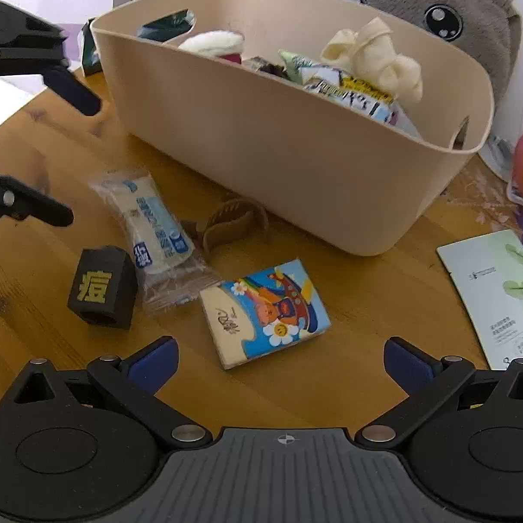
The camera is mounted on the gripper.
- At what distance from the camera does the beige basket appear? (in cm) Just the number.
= 17.3
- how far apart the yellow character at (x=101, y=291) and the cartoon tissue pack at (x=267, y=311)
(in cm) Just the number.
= 9.6
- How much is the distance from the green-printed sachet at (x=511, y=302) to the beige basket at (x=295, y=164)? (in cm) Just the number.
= 22.0
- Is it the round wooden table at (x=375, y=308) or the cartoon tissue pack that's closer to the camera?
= cartoon tissue pack
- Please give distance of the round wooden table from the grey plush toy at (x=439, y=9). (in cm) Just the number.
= 31.6
